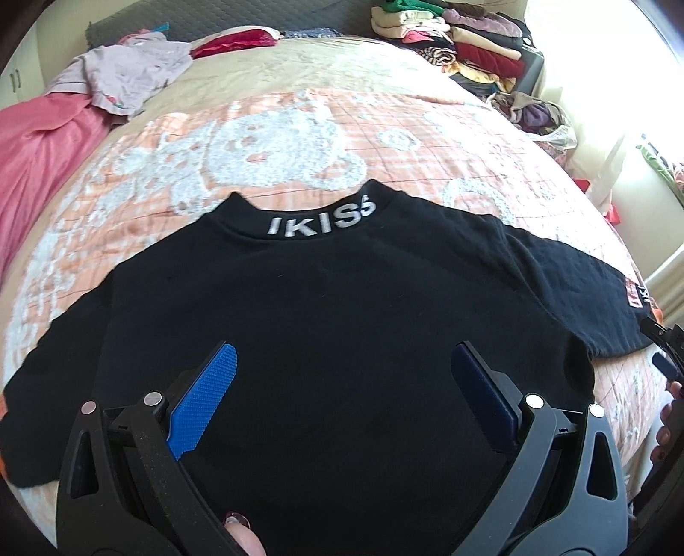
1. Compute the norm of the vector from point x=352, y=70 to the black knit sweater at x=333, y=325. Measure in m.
0.712 m
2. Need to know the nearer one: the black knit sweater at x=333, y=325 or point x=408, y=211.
The black knit sweater at x=333, y=325
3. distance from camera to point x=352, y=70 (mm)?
568 mm
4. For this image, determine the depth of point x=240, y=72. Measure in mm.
558 mm
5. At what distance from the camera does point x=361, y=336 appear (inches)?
6.4 in
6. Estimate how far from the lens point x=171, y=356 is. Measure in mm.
140 mm
